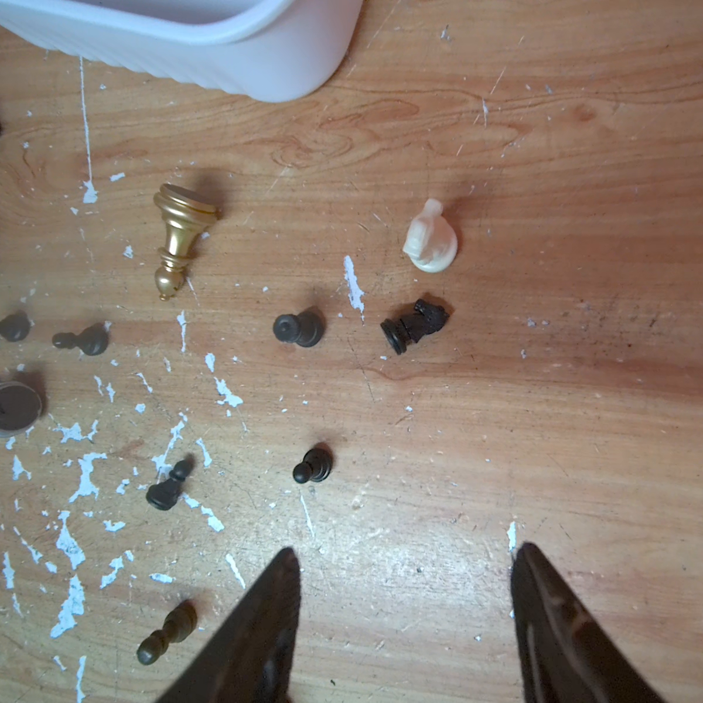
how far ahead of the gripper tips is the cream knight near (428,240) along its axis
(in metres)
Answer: 0.108 m more.
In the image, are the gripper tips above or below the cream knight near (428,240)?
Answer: In the image, the gripper tips are below the cream knight near (428,240).
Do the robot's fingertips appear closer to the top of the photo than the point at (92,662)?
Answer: Yep.
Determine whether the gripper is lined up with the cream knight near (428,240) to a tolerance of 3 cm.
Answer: nope
